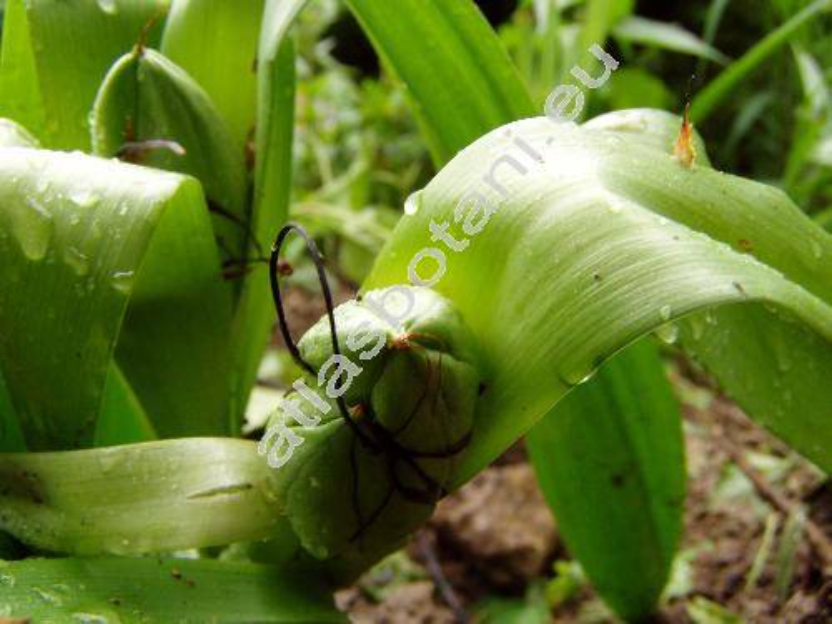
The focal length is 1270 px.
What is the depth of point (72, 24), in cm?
22.6
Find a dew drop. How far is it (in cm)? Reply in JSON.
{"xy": [35, 230], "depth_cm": 18.9}
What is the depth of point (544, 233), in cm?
18.2
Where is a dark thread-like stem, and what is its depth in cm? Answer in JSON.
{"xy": [328, 312], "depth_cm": 18.0}
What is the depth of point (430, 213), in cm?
19.4
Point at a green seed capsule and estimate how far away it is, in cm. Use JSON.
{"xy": [383, 426], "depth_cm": 18.5}
